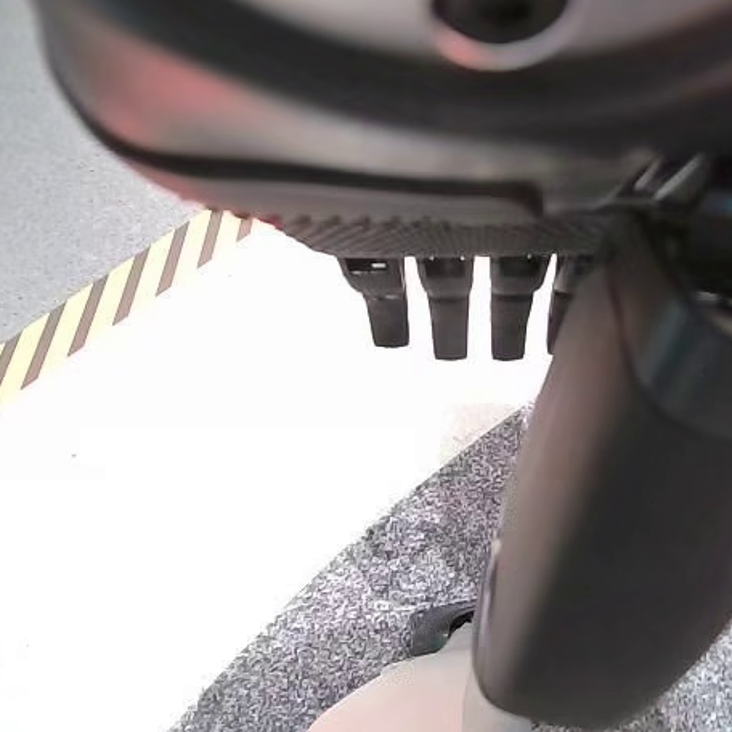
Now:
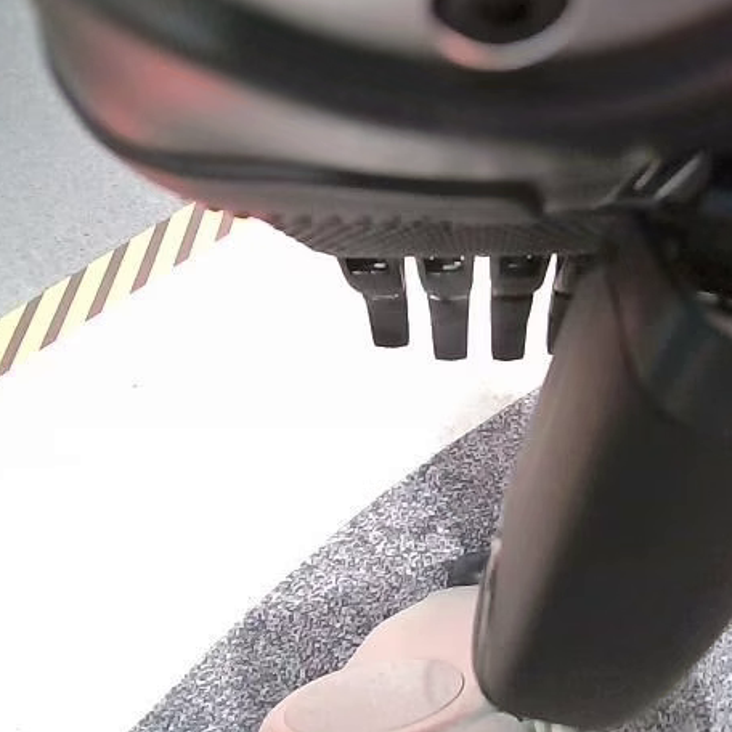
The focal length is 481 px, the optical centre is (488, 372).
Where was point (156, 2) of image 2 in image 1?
on the gripper
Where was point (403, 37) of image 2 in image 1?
on the gripper
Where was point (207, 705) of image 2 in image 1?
out of view
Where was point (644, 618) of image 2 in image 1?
on the gripper
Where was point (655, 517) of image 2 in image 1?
on the gripper
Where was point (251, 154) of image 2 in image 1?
on the gripper
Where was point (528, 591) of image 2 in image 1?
on the gripper
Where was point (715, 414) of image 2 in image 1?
on the gripper
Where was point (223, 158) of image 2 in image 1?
on the gripper
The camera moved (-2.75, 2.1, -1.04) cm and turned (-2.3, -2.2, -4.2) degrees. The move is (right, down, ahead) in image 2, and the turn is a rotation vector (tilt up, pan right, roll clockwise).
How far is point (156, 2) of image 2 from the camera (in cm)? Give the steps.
In image 1: it moves with the camera, so can't triangulate
Estimated depth ≈ 4.2 cm
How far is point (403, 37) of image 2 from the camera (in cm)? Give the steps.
In image 1: it moves with the camera, so can't triangulate
Estimated depth ≈ 4.4 cm
